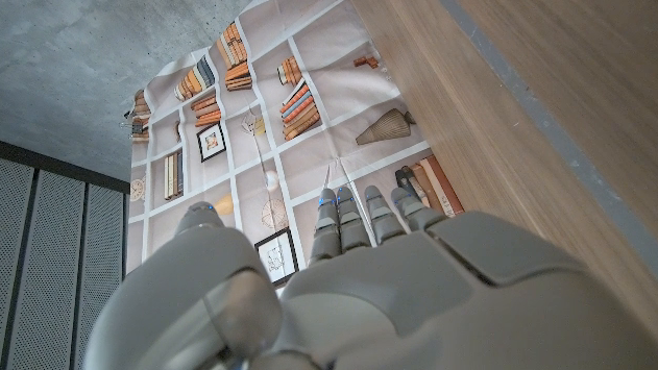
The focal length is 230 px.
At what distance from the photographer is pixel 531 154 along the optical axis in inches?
9.33

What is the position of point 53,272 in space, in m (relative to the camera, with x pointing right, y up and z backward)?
(-1.205, -0.352, -0.970)

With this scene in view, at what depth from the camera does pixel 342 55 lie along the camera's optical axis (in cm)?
65.5

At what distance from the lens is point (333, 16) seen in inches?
28.07

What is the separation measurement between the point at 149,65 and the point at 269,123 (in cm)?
69.4

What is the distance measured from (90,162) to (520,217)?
1.78m

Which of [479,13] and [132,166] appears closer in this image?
[479,13]

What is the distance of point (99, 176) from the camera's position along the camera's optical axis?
4.211 feet

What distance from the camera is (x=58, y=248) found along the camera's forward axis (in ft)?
3.33

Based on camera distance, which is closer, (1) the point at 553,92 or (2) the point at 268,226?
(1) the point at 553,92

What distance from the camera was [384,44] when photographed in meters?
0.54

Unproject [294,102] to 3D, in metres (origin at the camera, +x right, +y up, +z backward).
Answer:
(-0.098, 0.213, -0.657)

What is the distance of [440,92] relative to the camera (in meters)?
0.37

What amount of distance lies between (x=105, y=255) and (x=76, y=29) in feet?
3.13

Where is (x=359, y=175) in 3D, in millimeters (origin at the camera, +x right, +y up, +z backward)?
(67, 19, -523)

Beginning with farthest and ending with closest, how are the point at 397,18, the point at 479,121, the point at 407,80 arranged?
the point at 407,80 → the point at 397,18 → the point at 479,121

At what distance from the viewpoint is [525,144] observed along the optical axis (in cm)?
23.9

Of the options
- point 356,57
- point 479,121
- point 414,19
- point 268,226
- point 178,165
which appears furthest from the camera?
point 178,165

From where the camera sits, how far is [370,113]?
56.8 cm

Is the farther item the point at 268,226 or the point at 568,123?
the point at 268,226

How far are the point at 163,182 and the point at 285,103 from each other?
0.45 metres

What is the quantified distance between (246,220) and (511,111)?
53.0 centimetres

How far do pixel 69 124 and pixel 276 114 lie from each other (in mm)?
1083
